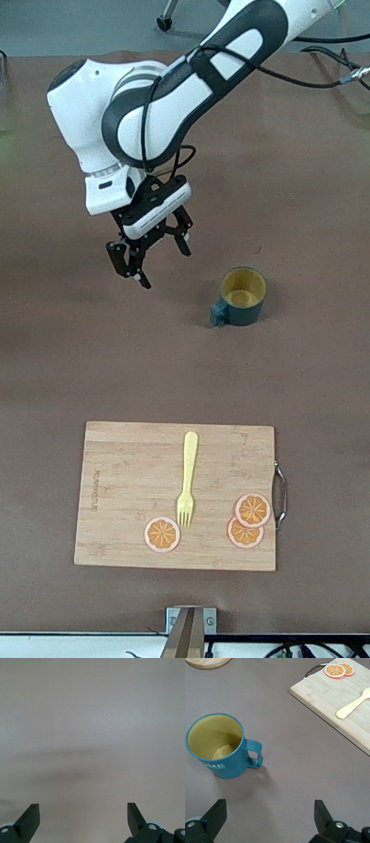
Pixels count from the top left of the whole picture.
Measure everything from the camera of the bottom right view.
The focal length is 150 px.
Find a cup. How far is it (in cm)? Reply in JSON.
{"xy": [218, 744], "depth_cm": 29.5}
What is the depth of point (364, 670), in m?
0.434
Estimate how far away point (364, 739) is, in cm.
32.5
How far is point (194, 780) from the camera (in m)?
0.281
